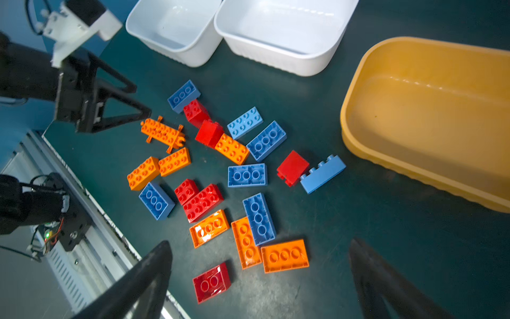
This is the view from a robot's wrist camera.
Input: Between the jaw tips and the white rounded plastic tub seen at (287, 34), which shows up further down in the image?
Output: In the image, the jaw tips appear further down.
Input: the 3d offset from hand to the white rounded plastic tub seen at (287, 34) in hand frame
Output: The white rounded plastic tub seen at (287, 34) is 67 millimeters right, 127 millimeters up and 377 millimeters forward.
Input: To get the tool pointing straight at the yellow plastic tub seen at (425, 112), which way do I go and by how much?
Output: Move 258 millimeters right and 19 millimeters up to align with the yellow plastic tub seen at (425, 112).
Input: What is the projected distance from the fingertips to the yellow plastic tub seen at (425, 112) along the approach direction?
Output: Approx. 207 millimeters.
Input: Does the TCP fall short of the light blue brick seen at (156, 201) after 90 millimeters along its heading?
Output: yes
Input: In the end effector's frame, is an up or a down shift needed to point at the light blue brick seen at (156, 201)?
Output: To aim directly at the light blue brick seen at (156, 201), the end effector must shift, in its own frame, down.
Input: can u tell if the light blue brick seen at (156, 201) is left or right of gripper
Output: Left, as far as I can tell.
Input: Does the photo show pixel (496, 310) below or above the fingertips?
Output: Pixel (496, 310) appears below the fingertips in the photo.
